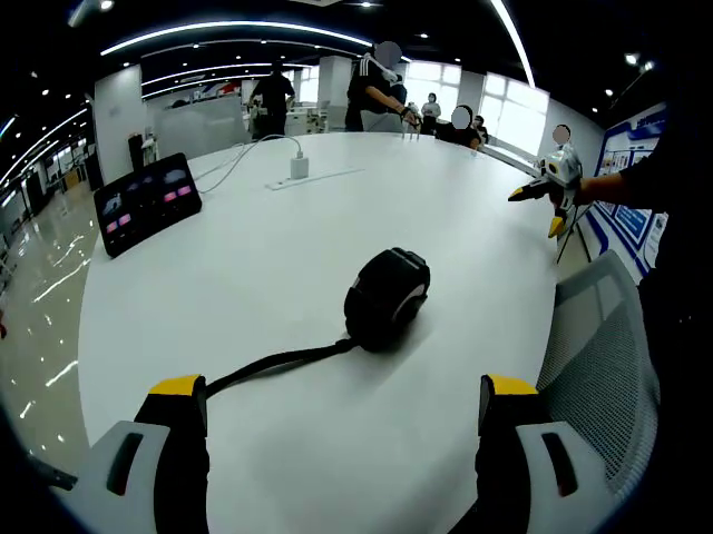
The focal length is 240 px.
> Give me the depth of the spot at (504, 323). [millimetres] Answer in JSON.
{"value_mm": 265}
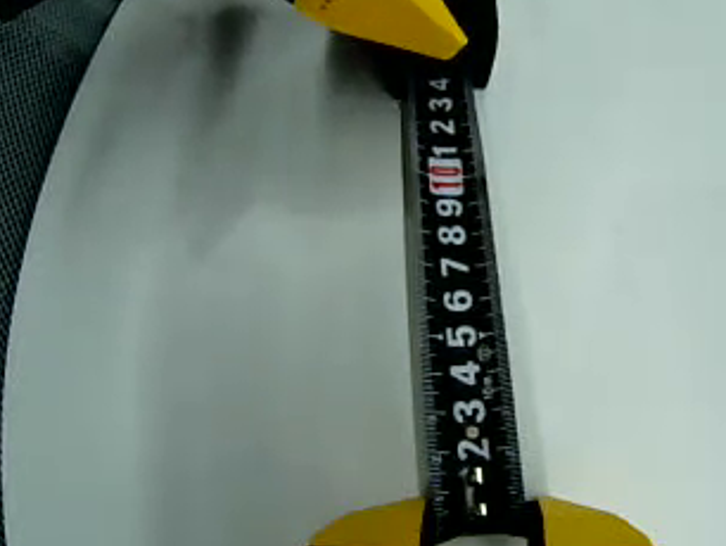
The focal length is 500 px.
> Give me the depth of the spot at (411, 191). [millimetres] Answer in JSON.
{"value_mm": 142}
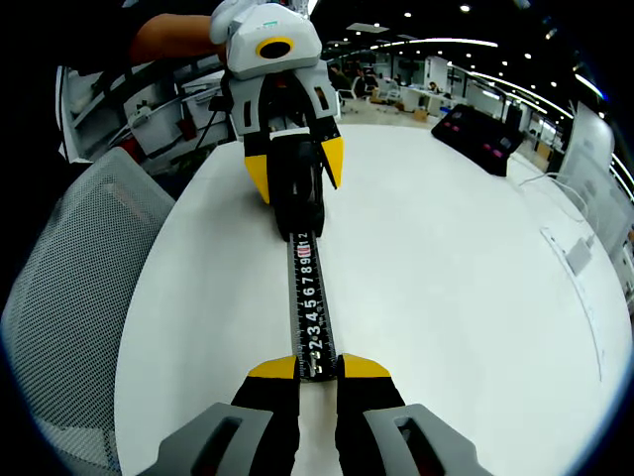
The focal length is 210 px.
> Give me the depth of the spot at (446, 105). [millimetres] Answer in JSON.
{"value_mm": 2735}
